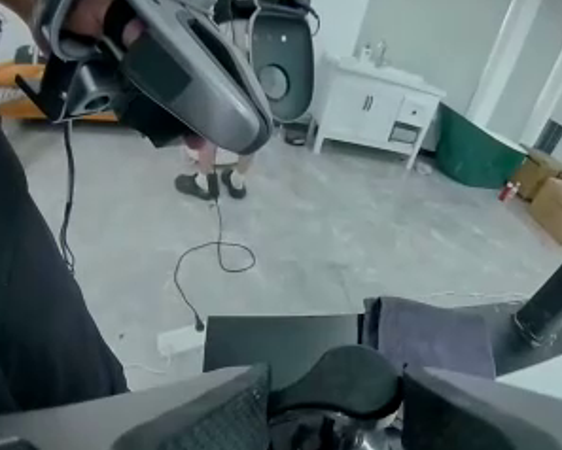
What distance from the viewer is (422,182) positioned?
7.671 ft

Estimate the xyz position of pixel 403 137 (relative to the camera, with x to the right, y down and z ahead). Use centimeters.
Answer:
(111.1, -82.3, 239.4)

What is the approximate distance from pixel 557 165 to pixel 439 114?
1571 mm

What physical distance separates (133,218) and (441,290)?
1.65 metres

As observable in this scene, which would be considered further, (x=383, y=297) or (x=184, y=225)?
(x=184, y=225)

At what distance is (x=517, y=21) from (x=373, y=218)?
2702mm

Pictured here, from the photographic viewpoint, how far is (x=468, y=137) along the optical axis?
7.490 ft

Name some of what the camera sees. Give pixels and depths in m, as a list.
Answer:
- desk (248, 346): 0.252 m

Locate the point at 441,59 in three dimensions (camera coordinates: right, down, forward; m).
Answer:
(1.523, -1.665, 2.283)

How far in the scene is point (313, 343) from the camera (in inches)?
10.26

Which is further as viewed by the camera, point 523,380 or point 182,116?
point 523,380

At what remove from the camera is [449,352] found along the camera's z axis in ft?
0.79

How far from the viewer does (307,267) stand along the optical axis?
4.479ft

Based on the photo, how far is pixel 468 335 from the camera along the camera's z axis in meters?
0.26

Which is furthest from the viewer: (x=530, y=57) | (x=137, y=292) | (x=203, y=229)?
(x=530, y=57)

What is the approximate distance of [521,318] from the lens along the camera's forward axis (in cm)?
28.2

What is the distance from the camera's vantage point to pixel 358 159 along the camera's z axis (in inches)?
95.29

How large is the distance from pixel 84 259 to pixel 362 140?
2.19 meters
